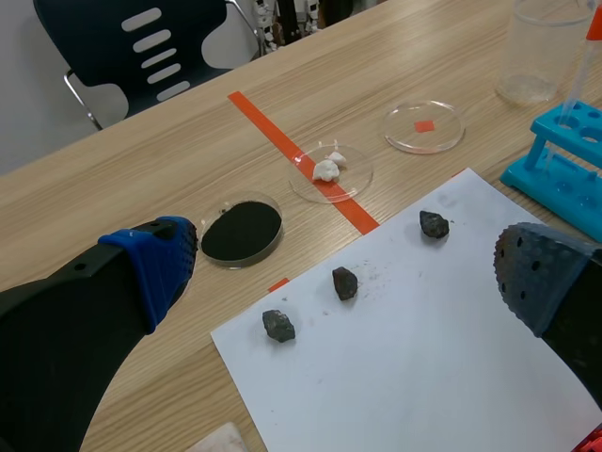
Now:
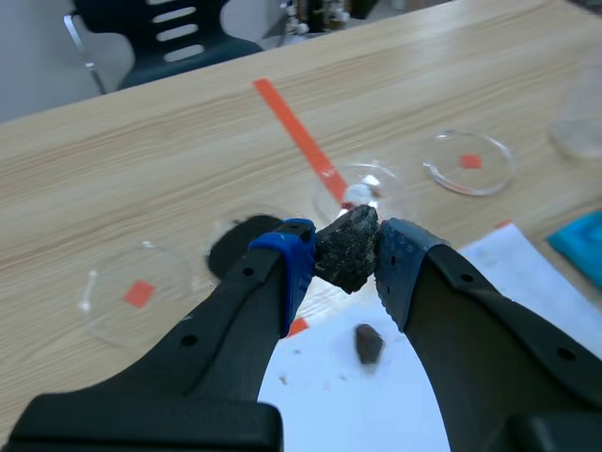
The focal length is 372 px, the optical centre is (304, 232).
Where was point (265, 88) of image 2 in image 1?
[238, 99]
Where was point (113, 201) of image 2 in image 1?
[118, 212]
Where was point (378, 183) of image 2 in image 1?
[343, 157]
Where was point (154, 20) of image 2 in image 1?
[142, 66]
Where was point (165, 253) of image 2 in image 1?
hidden
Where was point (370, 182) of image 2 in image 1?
[334, 157]
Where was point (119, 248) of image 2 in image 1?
hidden
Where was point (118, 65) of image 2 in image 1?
[116, 113]
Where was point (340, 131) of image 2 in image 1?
[307, 122]
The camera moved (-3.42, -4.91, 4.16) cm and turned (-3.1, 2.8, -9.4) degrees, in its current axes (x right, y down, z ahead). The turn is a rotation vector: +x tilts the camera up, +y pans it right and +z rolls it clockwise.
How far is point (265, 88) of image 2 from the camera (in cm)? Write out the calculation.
Same point in image 1: (238, 99)
Lens distortion: small
With the camera's turn undone = (238, 99) rotated by (3.1, -2.8, 9.4) degrees = (243, 64)
Shift in y = 64 - 88 = -24 px
Pixels from centre = 64 - 232 = -168 px
Depth = (focal length * move down - pixels from centre * move ahead) / shift = (372 * (-4.91) - (-168) * 4.16) / (-24) = (-1826.52 - (-698.88)) / (-24) = -1127.64 / (-24) = 47.0 cm
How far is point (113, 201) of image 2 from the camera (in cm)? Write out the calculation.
Same point in image 1: (118, 212)
Lens distortion: small
With the camera's turn undone = (118, 212) rotated by (3.1, -2.8, 9.4) degrees = (101, 158)
Shift in y = 158 - 201 = -43 px
Pixels from centre = 158 - 232 = -74 px
Depth = (focal length * move down - pixels from centre * move ahead) / shift = (372 * (-4.91) - (-74) * 4.16) / (-43) = (-1826.52 - (-307.84)) / (-43) = -1518.68 / (-43) = 35.3 cm
